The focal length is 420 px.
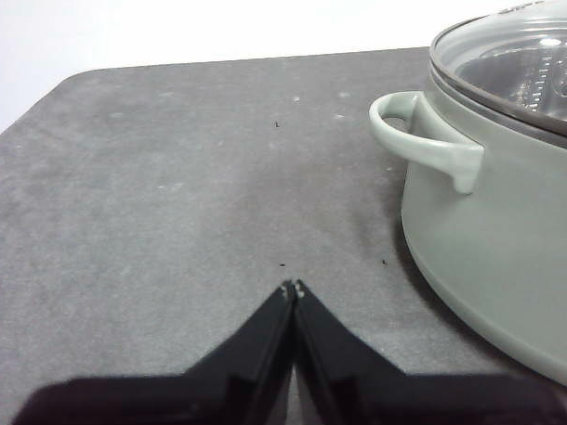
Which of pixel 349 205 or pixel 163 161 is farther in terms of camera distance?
pixel 163 161

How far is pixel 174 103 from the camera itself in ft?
1.95

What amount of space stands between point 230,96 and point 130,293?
1.235ft

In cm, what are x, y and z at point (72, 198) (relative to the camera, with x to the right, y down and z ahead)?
(-20.1, -1.4, 40.8)

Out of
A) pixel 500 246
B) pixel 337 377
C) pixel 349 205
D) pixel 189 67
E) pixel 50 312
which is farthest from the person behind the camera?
pixel 189 67

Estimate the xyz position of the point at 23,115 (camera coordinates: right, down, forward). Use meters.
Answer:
(-0.363, -0.136, 0.600)

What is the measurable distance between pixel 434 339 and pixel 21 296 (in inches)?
11.07

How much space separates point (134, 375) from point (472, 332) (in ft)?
0.66

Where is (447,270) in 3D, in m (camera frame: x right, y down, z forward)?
(0.092, 0.033, 0.236)

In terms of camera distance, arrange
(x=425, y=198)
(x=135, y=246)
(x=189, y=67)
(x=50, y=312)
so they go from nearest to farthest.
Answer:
(x=425, y=198) < (x=50, y=312) < (x=135, y=246) < (x=189, y=67)

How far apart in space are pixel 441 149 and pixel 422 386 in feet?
0.52

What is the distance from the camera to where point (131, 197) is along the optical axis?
40.3 centimetres

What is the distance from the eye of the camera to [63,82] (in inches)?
28.23

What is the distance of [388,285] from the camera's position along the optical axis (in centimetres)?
29.0

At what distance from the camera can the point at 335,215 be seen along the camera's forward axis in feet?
1.17

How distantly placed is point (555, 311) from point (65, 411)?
0.20 metres

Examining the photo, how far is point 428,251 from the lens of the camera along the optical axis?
0.25 meters

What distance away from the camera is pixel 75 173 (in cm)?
44.9

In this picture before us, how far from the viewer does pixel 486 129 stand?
0.604 ft

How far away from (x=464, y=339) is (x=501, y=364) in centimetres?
2.3

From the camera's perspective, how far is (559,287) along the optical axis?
182 millimetres

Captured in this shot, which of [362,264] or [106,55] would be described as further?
[106,55]

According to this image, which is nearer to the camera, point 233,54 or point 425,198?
point 425,198
